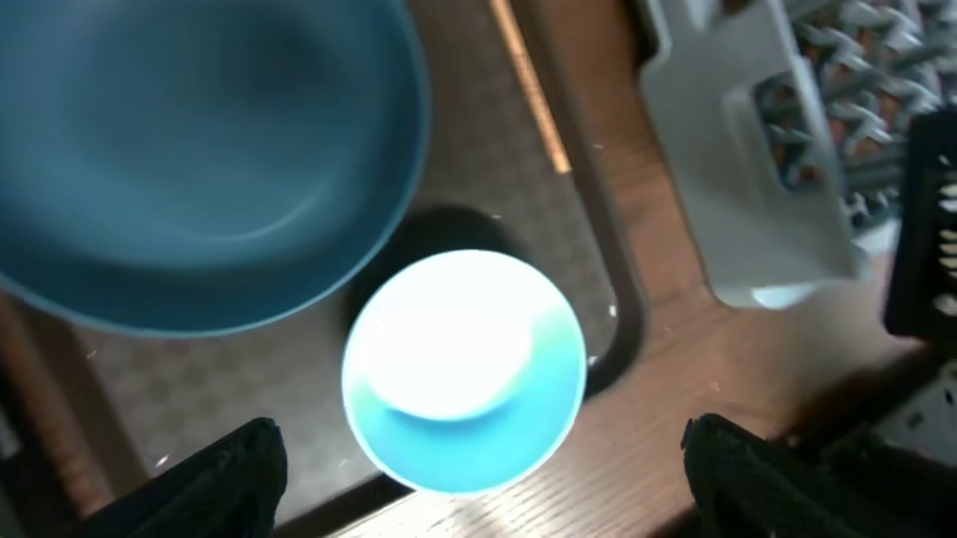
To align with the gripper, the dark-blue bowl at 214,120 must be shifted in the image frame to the right.
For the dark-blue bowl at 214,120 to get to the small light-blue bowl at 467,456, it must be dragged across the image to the right.
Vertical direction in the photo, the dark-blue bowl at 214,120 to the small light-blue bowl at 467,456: down.
